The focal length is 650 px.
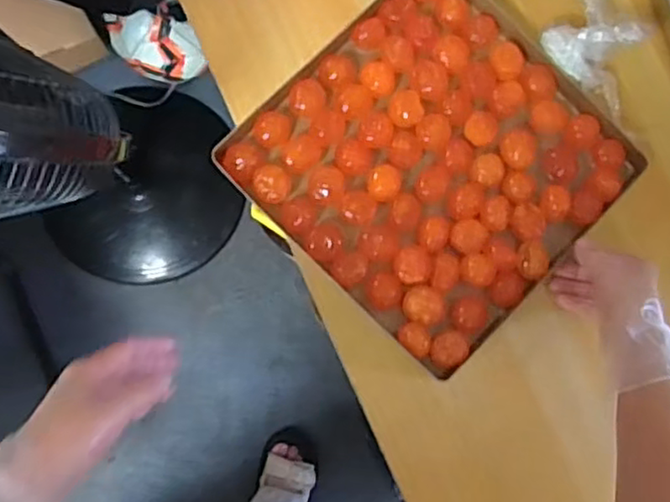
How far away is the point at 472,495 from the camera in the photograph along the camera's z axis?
56.0cm

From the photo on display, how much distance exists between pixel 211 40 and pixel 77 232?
2.702 feet

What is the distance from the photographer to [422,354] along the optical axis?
1.807ft

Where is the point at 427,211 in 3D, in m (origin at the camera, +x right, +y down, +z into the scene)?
(0.087, -0.035, 0.589)

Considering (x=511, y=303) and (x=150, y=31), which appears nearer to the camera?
(x=511, y=303)

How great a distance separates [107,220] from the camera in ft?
4.39

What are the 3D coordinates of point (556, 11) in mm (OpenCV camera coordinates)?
(215, -229, 618)

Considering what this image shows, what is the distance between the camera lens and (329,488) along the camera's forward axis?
130.2 cm

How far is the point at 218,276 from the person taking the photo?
1360mm

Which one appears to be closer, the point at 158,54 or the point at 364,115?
the point at 364,115

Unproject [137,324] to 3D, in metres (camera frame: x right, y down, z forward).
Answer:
(-0.384, 0.150, 1.328)

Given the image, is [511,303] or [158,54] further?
[158,54]

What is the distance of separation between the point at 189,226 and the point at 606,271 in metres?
1.01

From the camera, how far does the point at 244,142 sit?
584 mm

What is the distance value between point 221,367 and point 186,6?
0.84m

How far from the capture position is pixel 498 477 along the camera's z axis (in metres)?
0.56

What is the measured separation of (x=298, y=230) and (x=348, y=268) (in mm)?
54

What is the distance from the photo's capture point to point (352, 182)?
0.59 m

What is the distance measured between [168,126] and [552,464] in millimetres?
1023

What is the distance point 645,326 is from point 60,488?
0.40m

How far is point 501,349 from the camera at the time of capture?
56.8 centimetres
